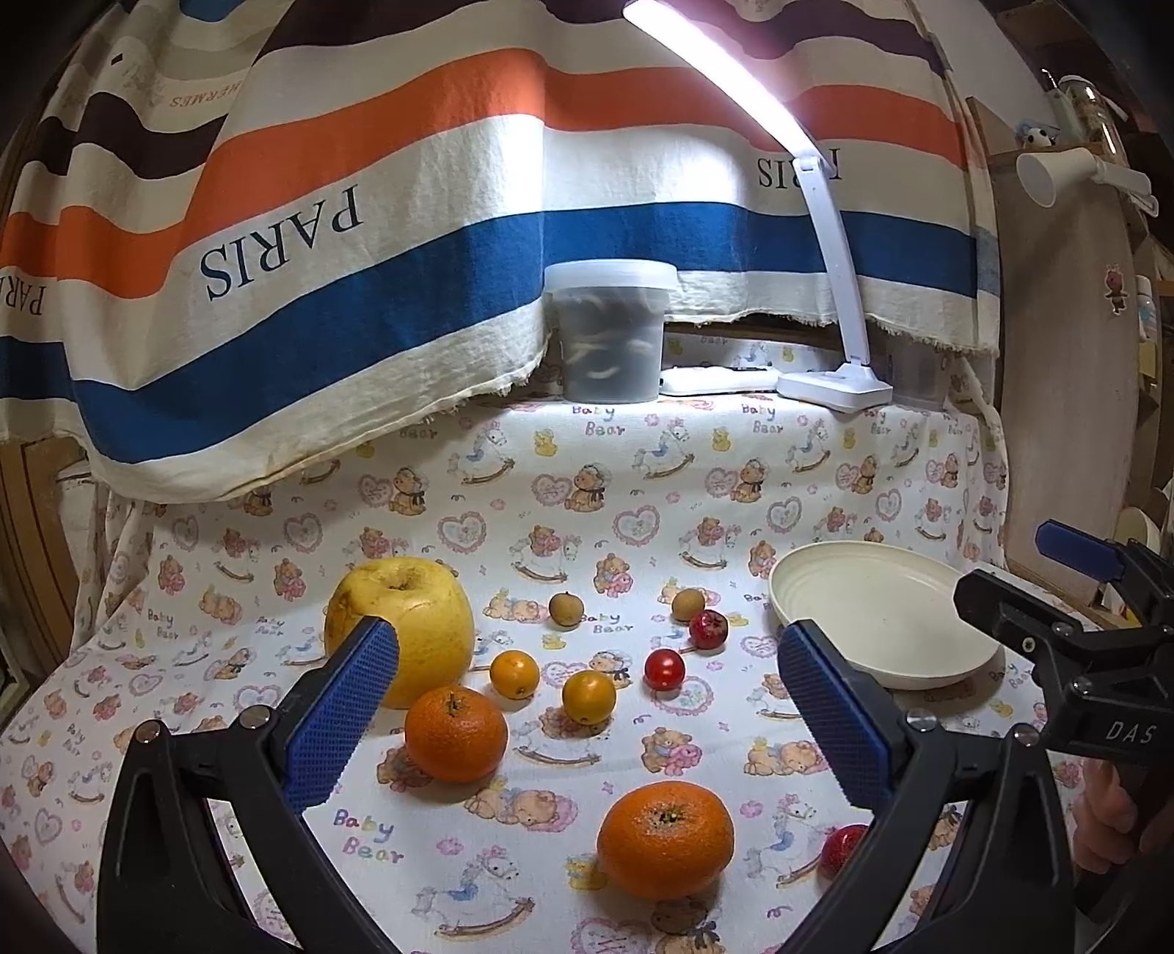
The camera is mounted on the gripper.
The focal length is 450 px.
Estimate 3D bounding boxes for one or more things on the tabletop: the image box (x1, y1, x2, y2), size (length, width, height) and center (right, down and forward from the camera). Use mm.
- red cherry tomato: [644, 649, 685, 691], [22, 15, 19], [44, 115, 241] mm

